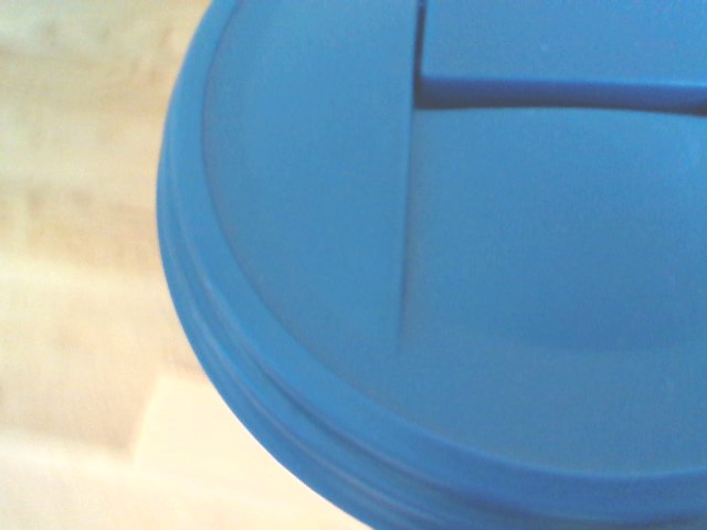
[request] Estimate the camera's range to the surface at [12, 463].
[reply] That's 34.9 centimetres.
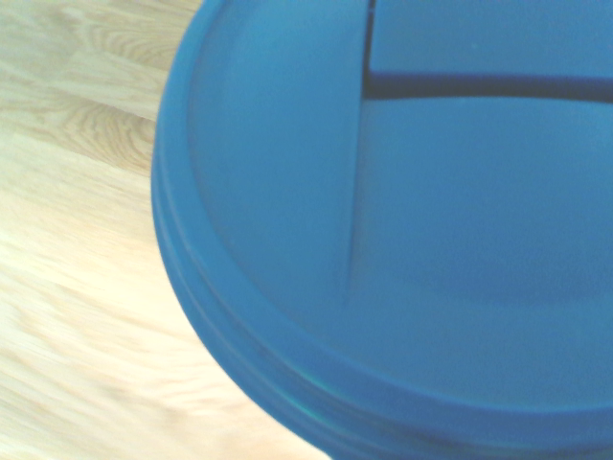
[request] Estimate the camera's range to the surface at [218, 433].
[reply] That's 37.6 centimetres.
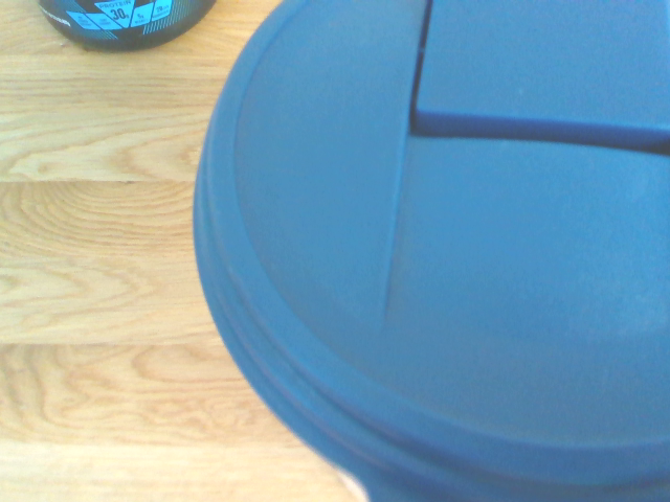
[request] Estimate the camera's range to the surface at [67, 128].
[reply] That's 39.5 centimetres.
